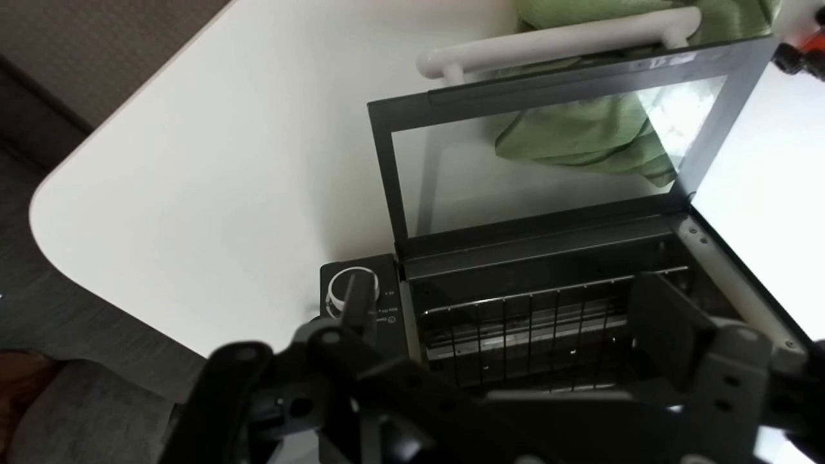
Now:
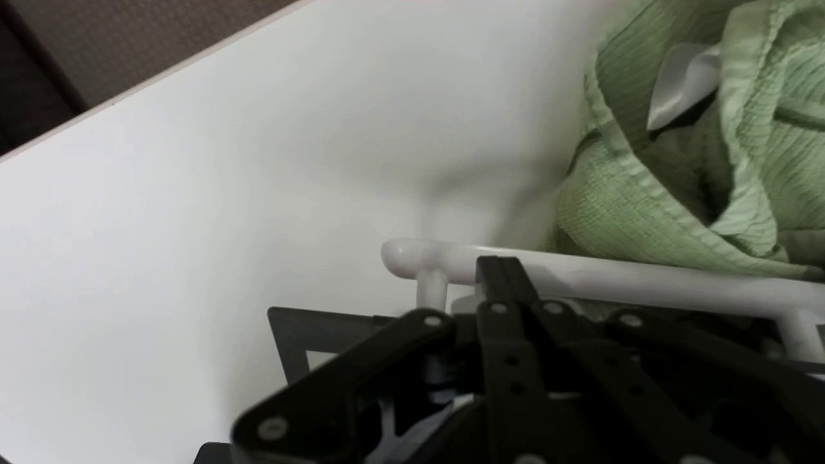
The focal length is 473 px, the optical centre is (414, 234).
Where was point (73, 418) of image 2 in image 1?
[219, 286]
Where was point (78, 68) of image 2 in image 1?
[55, 76]
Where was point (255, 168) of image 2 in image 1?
[317, 42]
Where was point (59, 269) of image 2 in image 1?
[196, 160]
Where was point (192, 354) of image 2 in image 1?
[296, 204]
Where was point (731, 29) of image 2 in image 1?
out of view
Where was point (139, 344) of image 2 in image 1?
[258, 207]
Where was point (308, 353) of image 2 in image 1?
[392, 134]
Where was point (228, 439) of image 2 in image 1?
on the gripper
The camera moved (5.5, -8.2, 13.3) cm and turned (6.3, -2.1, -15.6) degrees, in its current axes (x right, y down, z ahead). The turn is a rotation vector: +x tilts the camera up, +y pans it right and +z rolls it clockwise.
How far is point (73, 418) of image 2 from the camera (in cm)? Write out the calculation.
Same point in image 1: (219, 286)
Lens distortion: small
Without the rotation = (219, 286) rotated by (-6.3, 2.1, 15.6) degrees = (223, 285)
Shift in x = 223 - 73 = 150 px
Pixels from centre = 223 - 414 = -191 px
Depth = (focal length * move right - pixels from centre * move ahead) / shift = (473 * 5.5 - (-191) * 13.3) / 150 = (2601.5 - (-2540.3)) / 150 = 5141.8 / 150 = 34.3 cm
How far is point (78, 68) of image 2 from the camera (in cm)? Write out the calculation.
Same point in image 1: (55, 76)
Lens distortion: small
Without the rotation = (55, 76) rotated by (-6.3, 2.1, 15.6) degrees = (139, 53)
Shift in x = 139 - 78 = 61 px
Pixels from centre = 139 - 414 = -275 px
Depth = (focal length * move right - pixels from centre * move ahead) / shift = (473 * 5.5 - (-275) * 13.3) / 61 = (2601.5 - (-3657.5)) / 61 = 6259 / 61 = 102.6 cm
